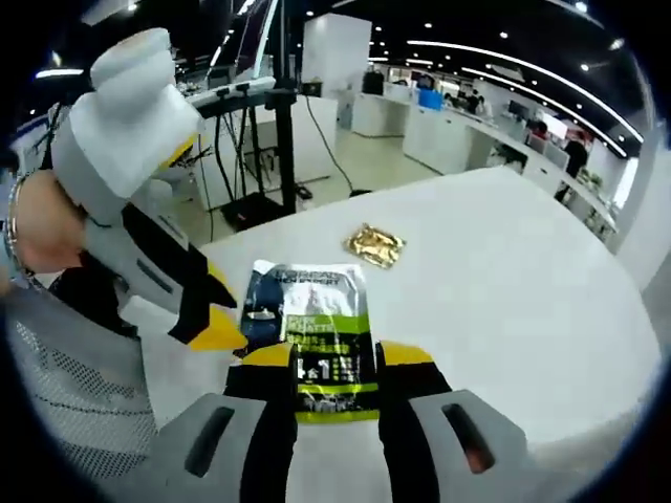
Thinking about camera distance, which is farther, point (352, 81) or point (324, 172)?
point (352, 81)

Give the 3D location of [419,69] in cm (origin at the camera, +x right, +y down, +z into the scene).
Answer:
(194.2, -421.0, 368.8)

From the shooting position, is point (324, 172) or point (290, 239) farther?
point (324, 172)

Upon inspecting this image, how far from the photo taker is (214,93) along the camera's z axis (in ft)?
0.617

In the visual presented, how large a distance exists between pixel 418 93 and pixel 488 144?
1175 millimetres

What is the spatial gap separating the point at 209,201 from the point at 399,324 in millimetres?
1689

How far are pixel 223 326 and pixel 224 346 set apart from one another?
1.9 centimetres

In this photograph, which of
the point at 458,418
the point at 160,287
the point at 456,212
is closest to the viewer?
the point at 458,418

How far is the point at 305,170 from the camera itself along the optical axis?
189.3 cm

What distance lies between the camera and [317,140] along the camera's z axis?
179.2cm

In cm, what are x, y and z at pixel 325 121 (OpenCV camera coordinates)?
(-10.5, -111.8, 172.2)

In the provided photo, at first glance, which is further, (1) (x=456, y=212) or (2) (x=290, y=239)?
(1) (x=456, y=212)

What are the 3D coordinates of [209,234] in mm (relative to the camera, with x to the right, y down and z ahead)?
(-871, -93, 1324)

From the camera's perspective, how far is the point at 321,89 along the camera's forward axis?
321.8 centimetres

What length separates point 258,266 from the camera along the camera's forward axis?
23.4cm

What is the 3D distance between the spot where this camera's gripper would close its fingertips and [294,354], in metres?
0.046

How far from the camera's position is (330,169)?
2033 millimetres

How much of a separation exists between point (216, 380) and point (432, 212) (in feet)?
1.214

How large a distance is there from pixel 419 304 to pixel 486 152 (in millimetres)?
3326

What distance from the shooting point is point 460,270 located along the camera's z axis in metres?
0.248

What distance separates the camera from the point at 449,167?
2247 millimetres

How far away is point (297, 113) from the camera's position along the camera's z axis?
1537mm

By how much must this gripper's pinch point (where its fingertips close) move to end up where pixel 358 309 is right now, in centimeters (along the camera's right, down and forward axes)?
(0.8, 0.3, 7.5)

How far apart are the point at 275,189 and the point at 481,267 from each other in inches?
68.22

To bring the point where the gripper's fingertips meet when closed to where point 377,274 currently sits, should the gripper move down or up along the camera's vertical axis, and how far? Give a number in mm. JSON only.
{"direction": "up", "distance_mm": 27}

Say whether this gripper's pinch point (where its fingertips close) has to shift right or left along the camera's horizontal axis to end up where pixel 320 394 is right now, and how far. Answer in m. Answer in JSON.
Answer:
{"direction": "left", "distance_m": 0.024}

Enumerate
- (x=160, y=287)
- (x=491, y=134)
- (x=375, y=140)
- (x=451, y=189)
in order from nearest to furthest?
(x=160, y=287), (x=451, y=189), (x=491, y=134), (x=375, y=140)
